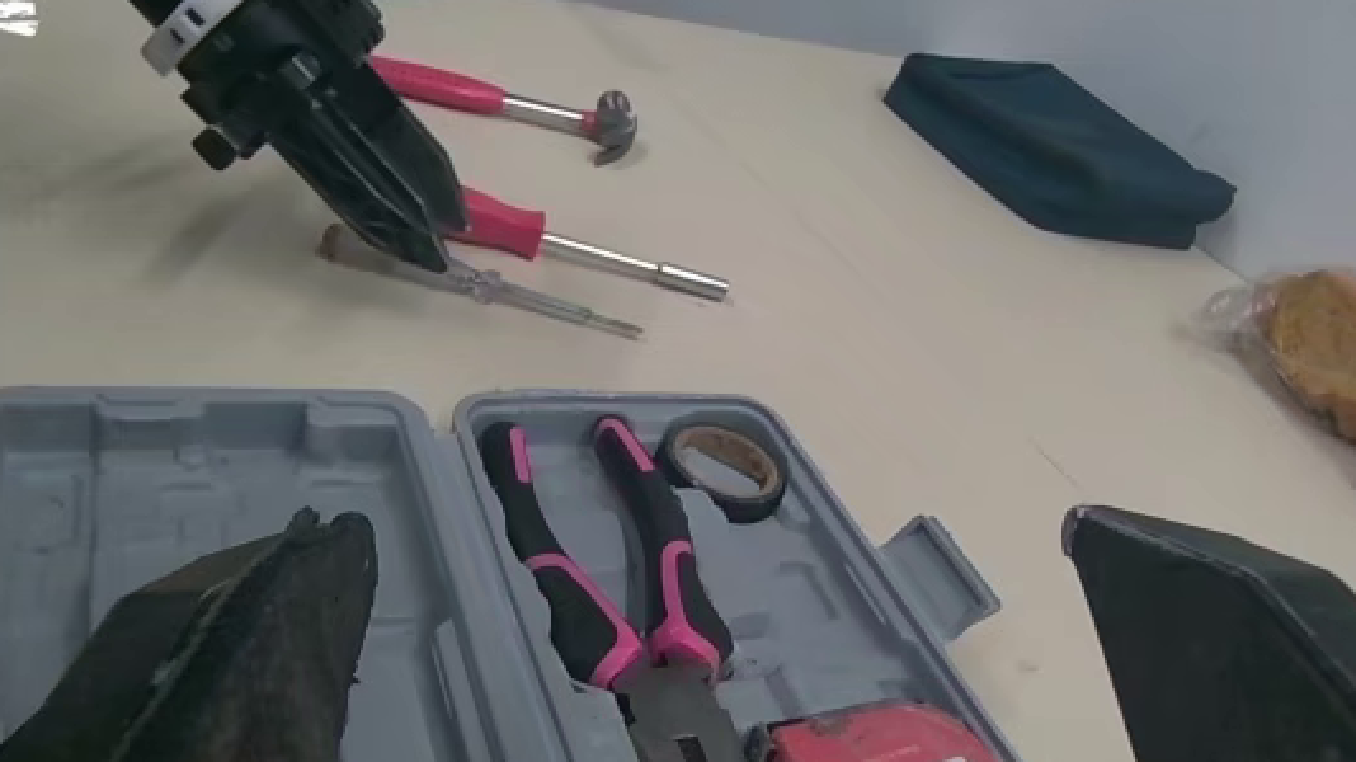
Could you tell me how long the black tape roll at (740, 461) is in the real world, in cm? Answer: roughly 4.6 cm
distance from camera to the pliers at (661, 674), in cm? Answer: roughly 25.8 cm
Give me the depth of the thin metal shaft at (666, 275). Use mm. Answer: roughly 465 mm
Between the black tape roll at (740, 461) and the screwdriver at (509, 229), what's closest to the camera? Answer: the black tape roll
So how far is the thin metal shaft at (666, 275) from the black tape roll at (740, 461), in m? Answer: roughly 0.140 m
